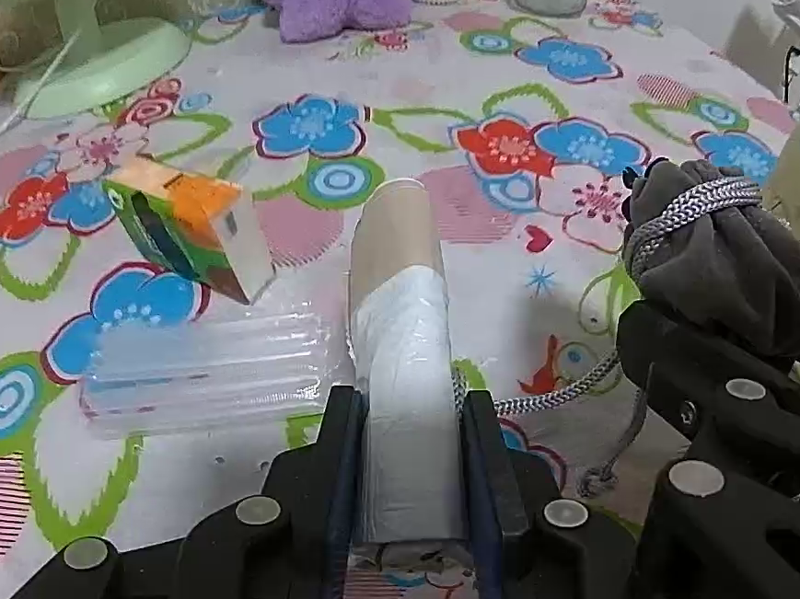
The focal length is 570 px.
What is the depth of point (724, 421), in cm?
6.9
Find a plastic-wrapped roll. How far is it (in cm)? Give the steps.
Position in the image: (400, 302)
Endpoints: (355, 362), (450, 359)
Apparent size = √((450 − 355)² + (362 − 359)²) = 95 px
Physical size ≈ 2.1 cm
Depth = focal length × physical size / apparent size = 570 × 2.1 / 95 = 12.6 cm
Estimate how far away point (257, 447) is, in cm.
19.2
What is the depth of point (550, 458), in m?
0.186
